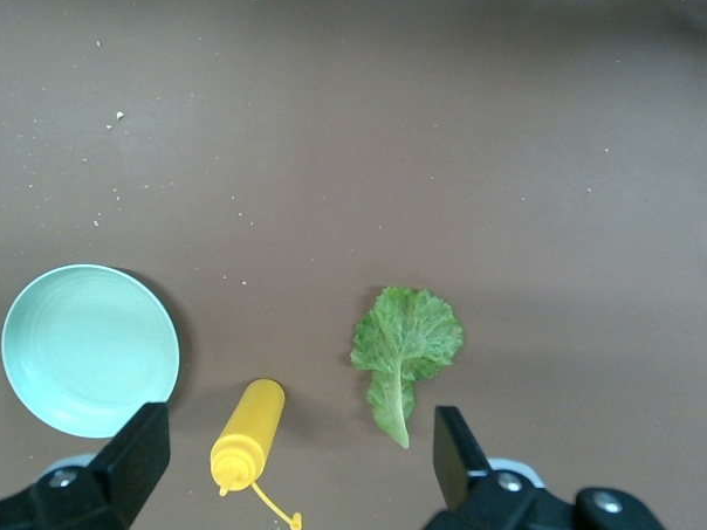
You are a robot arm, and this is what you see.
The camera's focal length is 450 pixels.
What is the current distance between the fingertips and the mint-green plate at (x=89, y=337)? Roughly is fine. 45 centimeters.
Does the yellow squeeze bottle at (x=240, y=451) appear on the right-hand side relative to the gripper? No.
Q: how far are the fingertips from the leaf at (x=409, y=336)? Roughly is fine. 34 centimeters.
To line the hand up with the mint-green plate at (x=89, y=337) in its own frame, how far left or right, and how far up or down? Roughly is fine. Left: 27 centimeters and down: 8 centimeters.
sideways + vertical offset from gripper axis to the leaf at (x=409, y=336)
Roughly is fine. Right: 9 centimeters and down: 7 centimeters.
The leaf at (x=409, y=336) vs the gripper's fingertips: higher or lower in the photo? Higher.
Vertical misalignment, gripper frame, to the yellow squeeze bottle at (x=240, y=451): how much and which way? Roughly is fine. Down: 13 centimeters.
